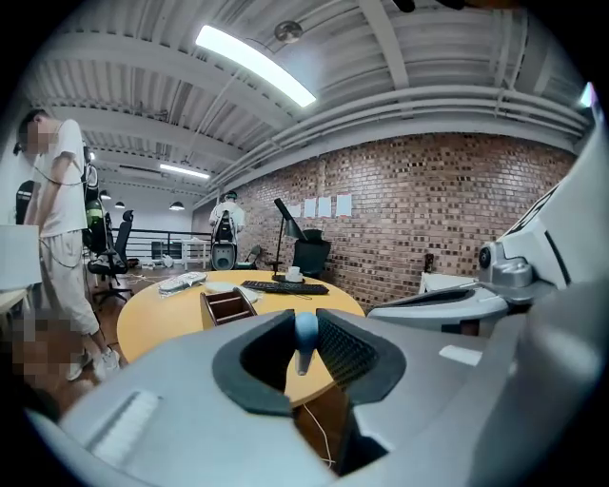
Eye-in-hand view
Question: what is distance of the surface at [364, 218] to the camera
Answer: I'd estimate 67.7 in.

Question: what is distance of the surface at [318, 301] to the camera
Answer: I'd estimate 24.7 in.

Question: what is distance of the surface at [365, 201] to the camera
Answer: I'd estimate 67.6 in.

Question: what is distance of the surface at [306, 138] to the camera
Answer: I'd estimate 78.9 in.

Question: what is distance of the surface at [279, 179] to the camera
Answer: I'd estimate 108.2 in.

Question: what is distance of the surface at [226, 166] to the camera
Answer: I'd estimate 147.4 in.

